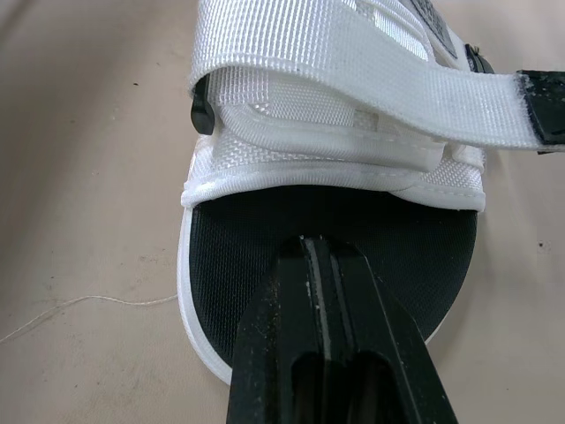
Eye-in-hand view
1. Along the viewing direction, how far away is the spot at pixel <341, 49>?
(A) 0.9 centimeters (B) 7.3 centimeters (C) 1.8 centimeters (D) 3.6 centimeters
B
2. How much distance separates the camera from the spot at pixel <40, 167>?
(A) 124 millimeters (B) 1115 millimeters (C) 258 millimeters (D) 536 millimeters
A
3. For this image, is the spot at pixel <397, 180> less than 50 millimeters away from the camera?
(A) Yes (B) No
B
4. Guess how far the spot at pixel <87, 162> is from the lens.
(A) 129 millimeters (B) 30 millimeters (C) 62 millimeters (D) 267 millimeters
A
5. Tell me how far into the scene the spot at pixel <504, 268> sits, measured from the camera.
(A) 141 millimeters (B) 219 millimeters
A
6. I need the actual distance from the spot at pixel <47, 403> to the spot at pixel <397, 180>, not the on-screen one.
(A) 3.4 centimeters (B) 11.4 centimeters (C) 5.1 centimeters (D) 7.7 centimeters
B
